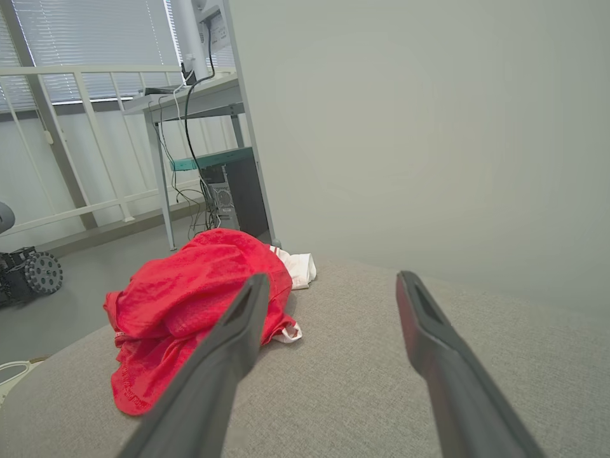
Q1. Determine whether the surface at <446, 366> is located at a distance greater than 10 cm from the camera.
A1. no

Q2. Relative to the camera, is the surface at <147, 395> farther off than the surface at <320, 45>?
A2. no

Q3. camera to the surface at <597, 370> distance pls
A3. roughly 23.8 cm

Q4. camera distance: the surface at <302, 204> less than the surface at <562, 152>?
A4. no

